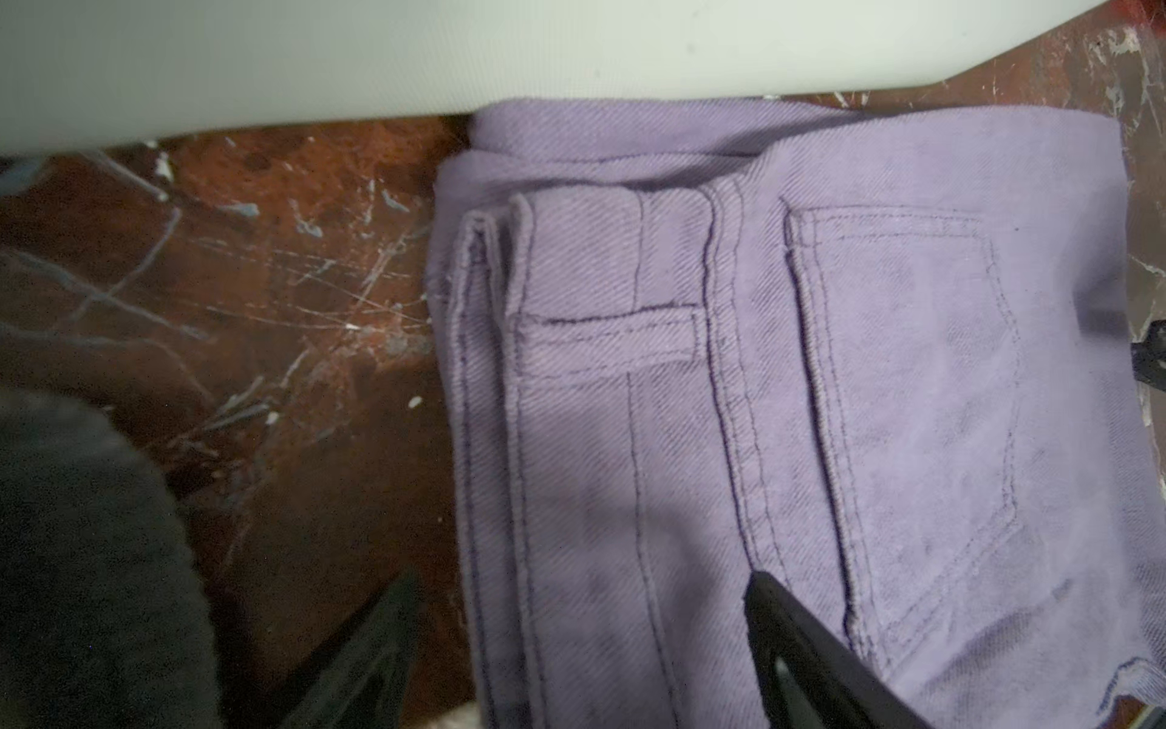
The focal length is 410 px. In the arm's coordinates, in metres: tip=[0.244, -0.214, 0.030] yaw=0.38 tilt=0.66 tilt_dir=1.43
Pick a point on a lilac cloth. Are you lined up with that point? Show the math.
Lilac cloth: at (779, 320)
Spot straight below the gripper: (578, 599)
Error right in the image ≈ 0.061 m
Error up in the image ≈ 0.064 m
Image right, in the arm's axes = (cos(yaw), sin(yaw)) = (cos(0.38), sin(0.38)) = (0.929, 0.371)
Image up, in the arm's axes = (-sin(yaw), cos(yaw)) = (-0.371, 0.929)
Move = error right × image right + error up × image up = 0.061 × (0.929, 0.371) + 0.064 × (-0.371, 0.929) = (0.033, 0.082) m
New position = tip + move = (0.244, -0.214) + (0.033, 0.082) = (0.277, -0.132) m
Distance to move = √(0.033² + 0.082²) = 0.088 m
Lined up (within 0.02 m)? 0.088 ≥ 0.02, so no
